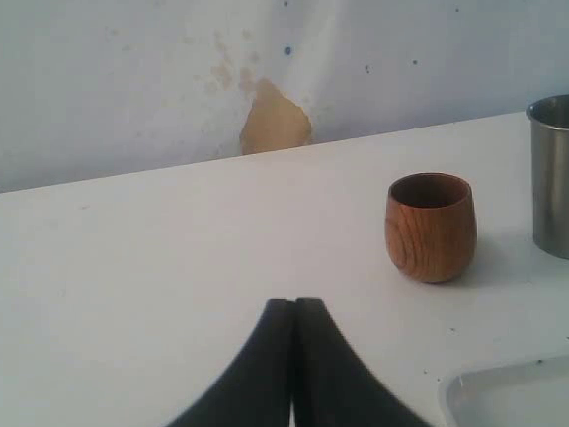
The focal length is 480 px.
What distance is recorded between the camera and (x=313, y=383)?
0.265 feet

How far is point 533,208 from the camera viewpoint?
42.5cm

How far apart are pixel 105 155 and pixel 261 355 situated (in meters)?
0.73

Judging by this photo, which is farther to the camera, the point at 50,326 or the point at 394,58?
the point at 394,58

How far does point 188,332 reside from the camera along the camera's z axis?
40.9cm

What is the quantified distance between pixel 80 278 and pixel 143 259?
64 mm

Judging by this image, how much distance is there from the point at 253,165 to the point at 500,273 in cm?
37.8

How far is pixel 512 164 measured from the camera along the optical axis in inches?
23.11

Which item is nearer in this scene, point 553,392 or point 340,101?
point 553,392

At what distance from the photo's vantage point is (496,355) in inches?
13.50

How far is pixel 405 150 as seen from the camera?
0.67 metres

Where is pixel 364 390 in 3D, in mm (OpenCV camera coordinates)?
(12, 28, 77)

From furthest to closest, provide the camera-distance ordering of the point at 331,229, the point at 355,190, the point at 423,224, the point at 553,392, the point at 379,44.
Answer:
the point at 379,44 → the point at 355,190 → the point at 331,229 → the point at 423,224 → the point at 553,392

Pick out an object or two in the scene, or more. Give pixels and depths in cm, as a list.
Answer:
- wooden cup (431, 228): 37.8 cm

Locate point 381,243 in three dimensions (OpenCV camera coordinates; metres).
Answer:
(0.096, 0.030, 0.480)

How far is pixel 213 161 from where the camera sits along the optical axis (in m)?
0.73

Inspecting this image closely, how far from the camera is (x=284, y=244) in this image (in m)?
0.50

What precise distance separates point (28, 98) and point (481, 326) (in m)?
0.67
